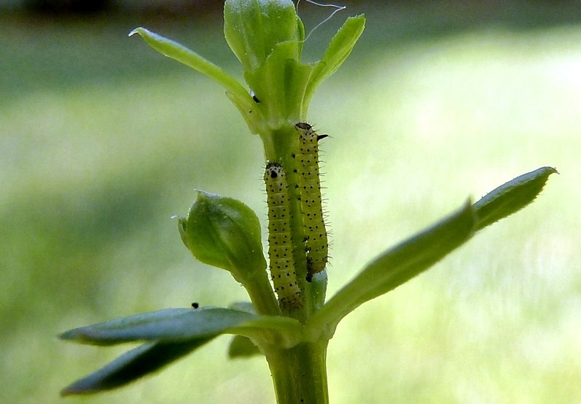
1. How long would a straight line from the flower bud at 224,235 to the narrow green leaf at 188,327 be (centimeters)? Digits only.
1.1
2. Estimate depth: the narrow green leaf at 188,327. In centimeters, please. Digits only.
6.7
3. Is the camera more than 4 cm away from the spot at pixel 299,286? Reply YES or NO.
YES
